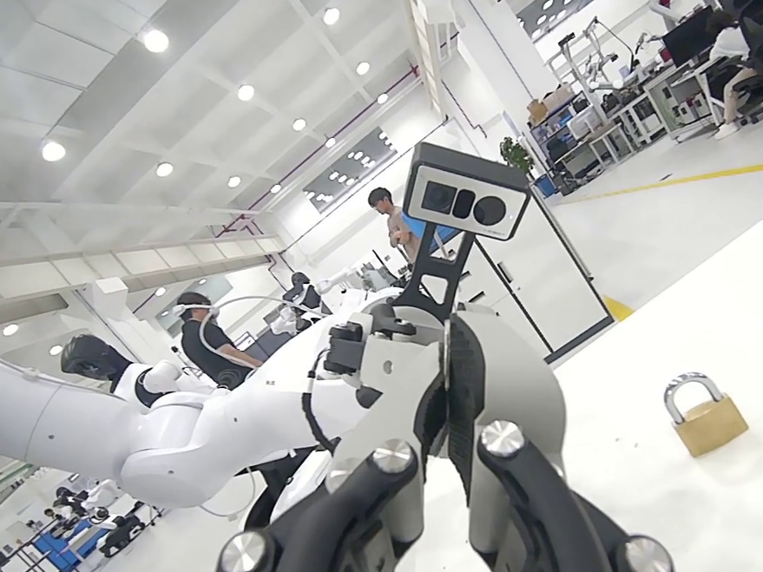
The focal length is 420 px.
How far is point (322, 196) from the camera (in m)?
6.358
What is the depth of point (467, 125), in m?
6.124
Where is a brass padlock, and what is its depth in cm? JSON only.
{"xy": [712, 424], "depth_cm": 29.5}
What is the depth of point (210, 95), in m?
4.260
